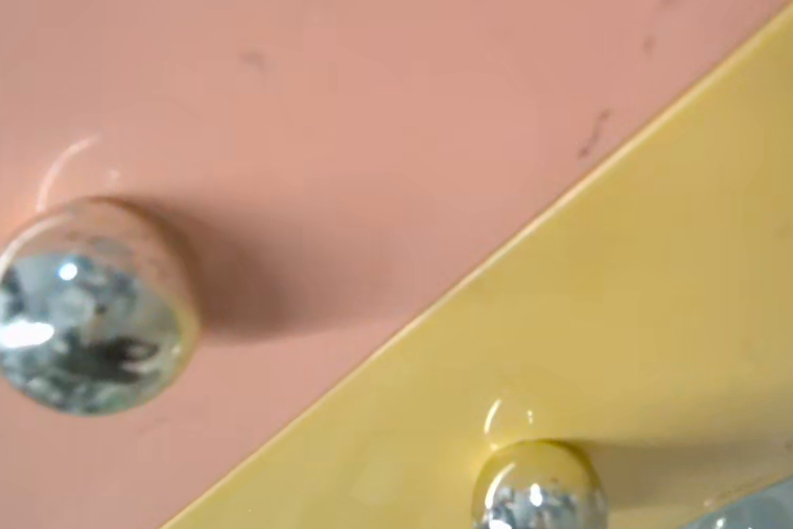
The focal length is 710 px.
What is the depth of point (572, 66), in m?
0.06
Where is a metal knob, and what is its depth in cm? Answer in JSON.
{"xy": [541, 506], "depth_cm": 9.7}
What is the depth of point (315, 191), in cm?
7.1
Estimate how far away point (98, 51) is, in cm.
6.3
